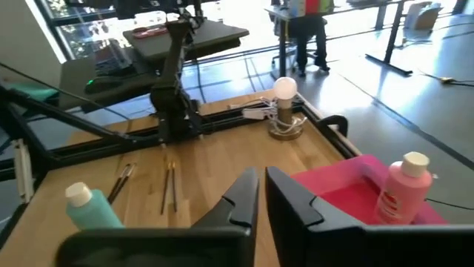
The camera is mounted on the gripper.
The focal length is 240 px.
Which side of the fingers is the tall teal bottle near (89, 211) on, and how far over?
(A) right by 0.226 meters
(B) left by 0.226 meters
B
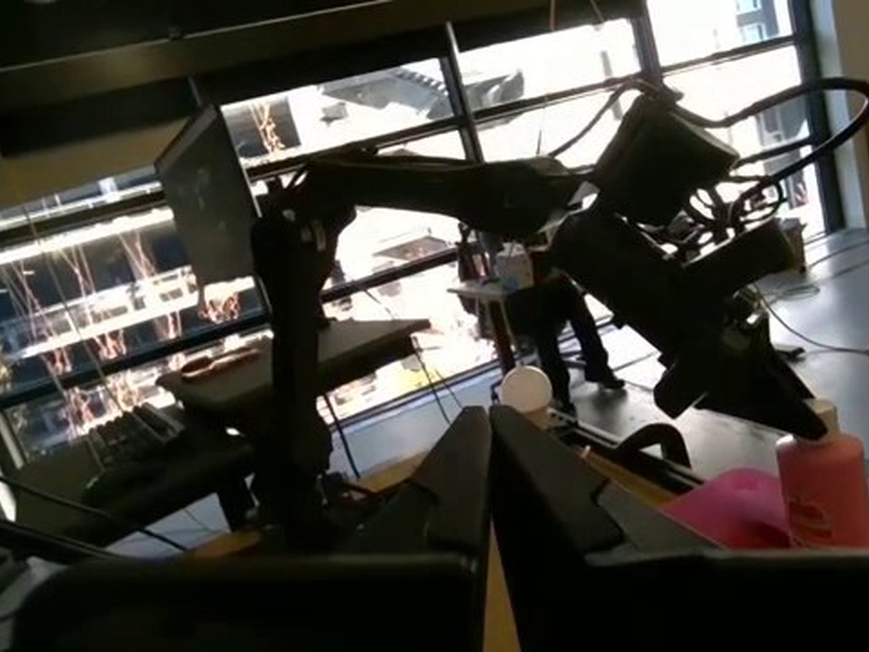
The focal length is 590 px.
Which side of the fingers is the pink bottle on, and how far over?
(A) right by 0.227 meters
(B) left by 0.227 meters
A
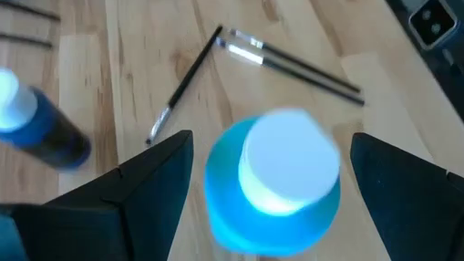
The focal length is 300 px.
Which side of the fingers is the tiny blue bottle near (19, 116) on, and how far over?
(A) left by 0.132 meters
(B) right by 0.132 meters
A
